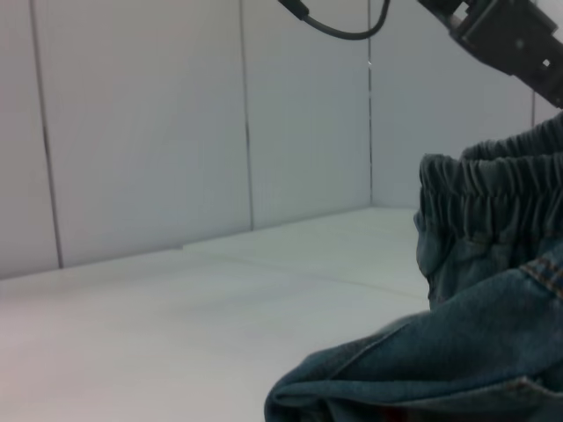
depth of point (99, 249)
~88.6 centimeters

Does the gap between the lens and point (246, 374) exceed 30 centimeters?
yes

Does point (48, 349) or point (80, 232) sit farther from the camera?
point (80, 232)

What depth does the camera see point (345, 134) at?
~128.3 centimeters

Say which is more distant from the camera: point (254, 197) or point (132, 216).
point (254, 197)

